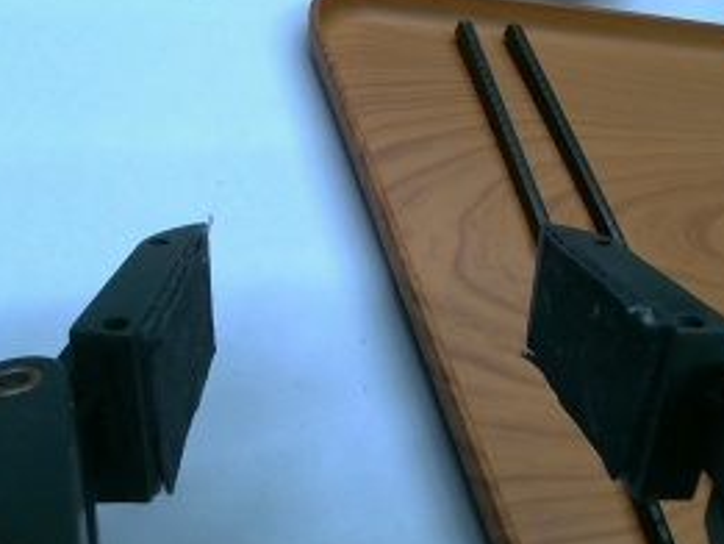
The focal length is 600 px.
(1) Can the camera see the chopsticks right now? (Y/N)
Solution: Y
